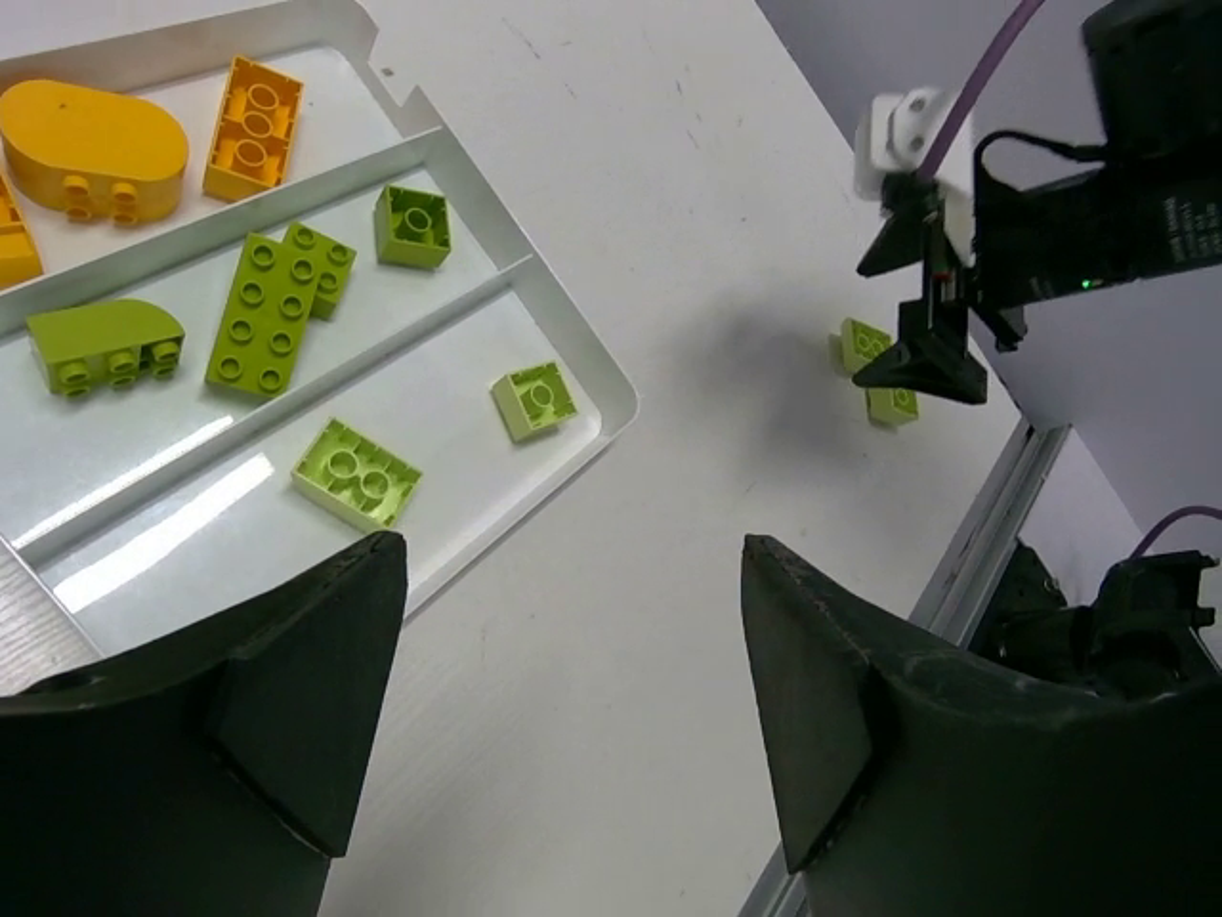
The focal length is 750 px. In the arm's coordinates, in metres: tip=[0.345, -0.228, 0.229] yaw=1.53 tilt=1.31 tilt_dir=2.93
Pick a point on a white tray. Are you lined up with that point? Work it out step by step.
White tray: at (155, 511)
Spot straight below the gripper: (317, 659)
Gap right in the picture ≈ -0.071 m
Gap up in the picture ≈ 0.053 m
Picture right, in the arm's axes = (cos(yaw), sin(yaw)) = (cos(1.53), sin(1.53)) = (0.041, 0.999)
Picture up, in the arm's axes = (-sin(yaw), cos(yaw)) = (-0.999, 0.041)
Move = gap right × picture right + gap up × picture up = -0.071 × (0.041, 0.999) + 0.053 × (-0.999, 0.041) = (-0.056, -0.069) m
Goal = tip + move = (0.345, -0.228) + (-0.056, -0.069) = (0.289, -0.297) m
Distance to move = √((-0.056)² + (-0.069)²) = 0.089 m
Lined up (within 0.02 m)? 0.089 ≥ 0.02, so no
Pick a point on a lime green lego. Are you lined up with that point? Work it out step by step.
Lime green lego: at (117, 342)
Spot straight below the gripper: (317, 659)
Gap right in the picture ≈ -0.096 m
Gap up in the picture ≈ 0.106 m
Picture right, in the arm's axes = (cos(yaw), sin(yaw)) = (cos(1.53), sin(1.53)) = (0.041, 0.999)
Picture up, in the arm's axes = (-sin(yaw), cos(yaw)) = (-0.999, 0.041)
Move = gap right × picture right + gap up × picture up = -0.096 × (0.041, 0.999) + 0.106 × (-0.999, 0.041) = (-0.110, -0.092) m
Goal = tip + move = (0.345, -0.228) + (-0.110, -0.092) = (0.235, -0.320) m
Distance to move = √((-0.110)² + (-0.092)²) = 0.143 m
Lined up (within 0.02 m)? 0.143 ≥ 0.02, so no
